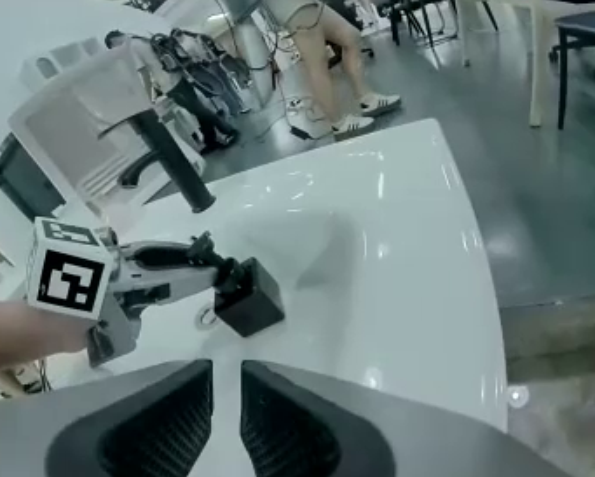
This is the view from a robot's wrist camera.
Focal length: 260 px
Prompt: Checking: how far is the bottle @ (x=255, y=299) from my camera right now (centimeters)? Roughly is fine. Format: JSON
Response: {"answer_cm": 30}

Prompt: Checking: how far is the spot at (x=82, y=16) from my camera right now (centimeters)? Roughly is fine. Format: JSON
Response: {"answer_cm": 195}

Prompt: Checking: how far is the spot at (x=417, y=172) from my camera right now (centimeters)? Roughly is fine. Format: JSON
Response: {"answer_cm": 26}

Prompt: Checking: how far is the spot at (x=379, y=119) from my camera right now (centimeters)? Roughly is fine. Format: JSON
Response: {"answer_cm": 158}

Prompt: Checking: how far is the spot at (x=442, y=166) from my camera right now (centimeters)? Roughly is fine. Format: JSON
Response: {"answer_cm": 25}

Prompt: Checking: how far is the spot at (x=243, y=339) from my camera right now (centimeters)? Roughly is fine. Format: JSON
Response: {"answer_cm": 34}

